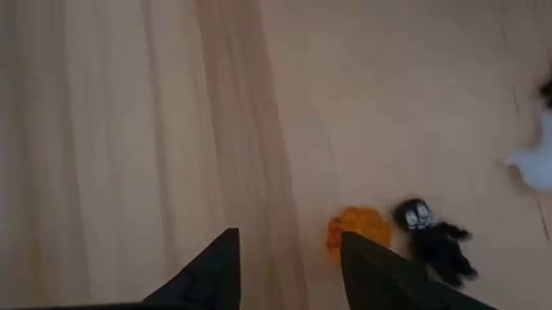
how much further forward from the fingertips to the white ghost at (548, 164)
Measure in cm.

2.1cm

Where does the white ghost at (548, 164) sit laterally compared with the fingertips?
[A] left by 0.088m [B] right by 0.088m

B

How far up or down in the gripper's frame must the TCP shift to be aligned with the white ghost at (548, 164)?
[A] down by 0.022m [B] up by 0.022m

B

